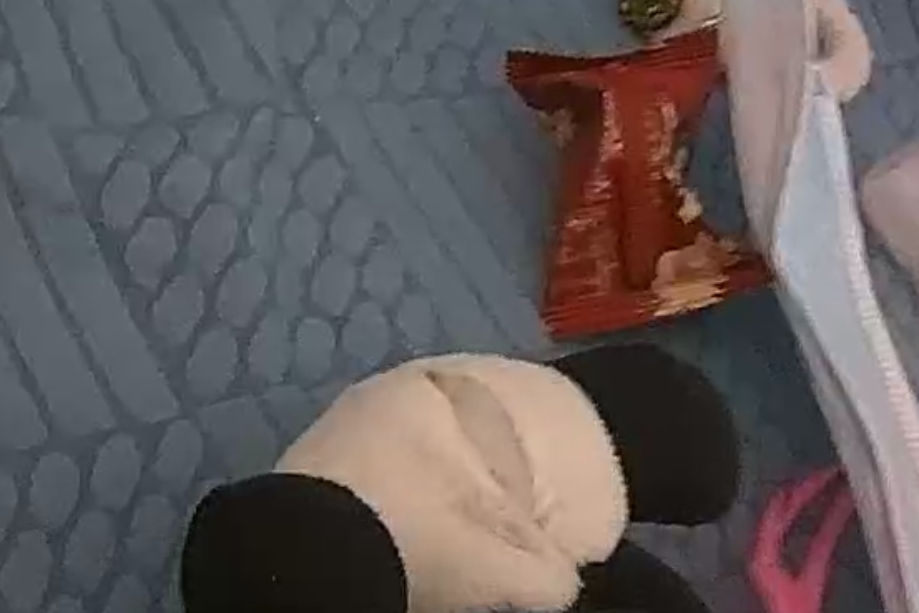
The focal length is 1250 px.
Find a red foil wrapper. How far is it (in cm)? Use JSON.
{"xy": [630, 258], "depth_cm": 26.1}
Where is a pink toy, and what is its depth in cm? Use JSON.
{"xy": [788, 588], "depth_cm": 26.6}
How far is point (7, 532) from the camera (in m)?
0.177
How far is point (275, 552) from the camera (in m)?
0.146
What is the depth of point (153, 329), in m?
0.206
